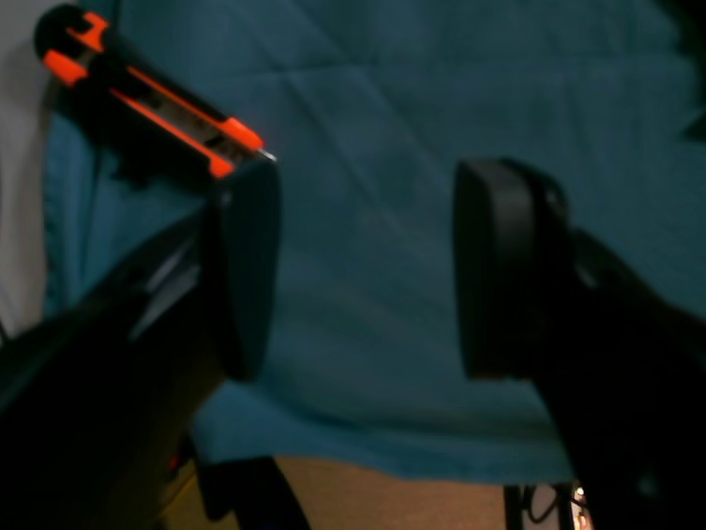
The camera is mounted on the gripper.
1. Compute the depth of the surface at (x=402, y=386) in camera coordinates.
9.2 in
2. How far off is the surface at (x=165, y=278) from whoever took this picture?
3.3 in
3. How far is the surface at (x=693, y=45) from where the picture was taken?
9.0 in
4. Please tell me the depth of the surface at (x=638, y=73) as seen from the camera.
9.2 in
5. I want to know how far the surface at (x=274, y=43) is from the camera.
10.9 in
6. distance camera the surface at (x=692, y=123)
8.8 in
7. From this vantage point, how far off is the surface at (x=74, y=224)?
10.4 in
8. What distance separates the surface at (x=402, y=386) from the surface at (x=692, y=123)?
7.1 in
